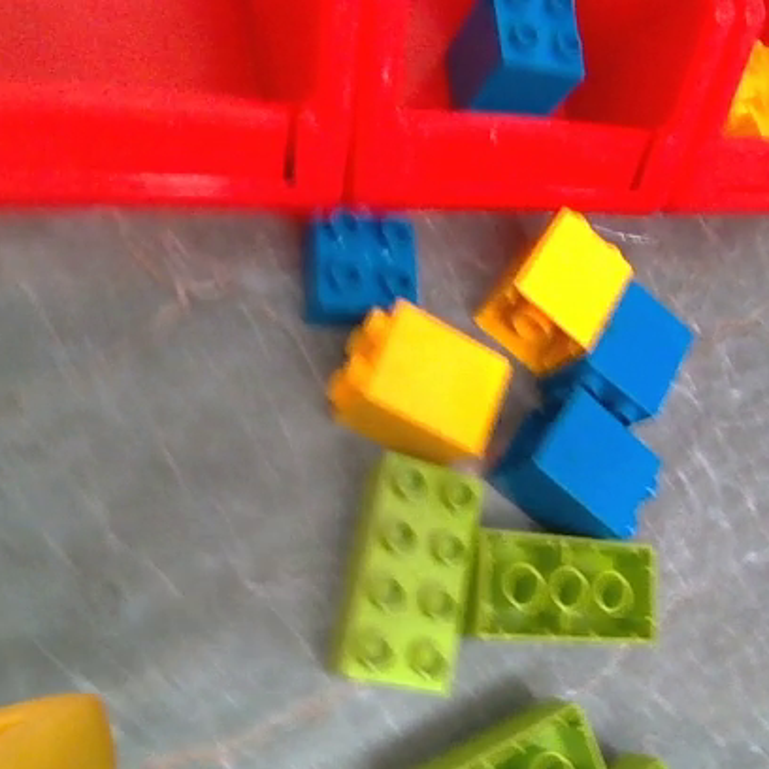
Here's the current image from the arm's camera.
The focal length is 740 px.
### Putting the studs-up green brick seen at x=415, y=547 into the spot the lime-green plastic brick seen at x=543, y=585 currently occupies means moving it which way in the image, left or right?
right

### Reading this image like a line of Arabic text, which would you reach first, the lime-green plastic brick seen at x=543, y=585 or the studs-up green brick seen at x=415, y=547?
the lime-green plastic brick

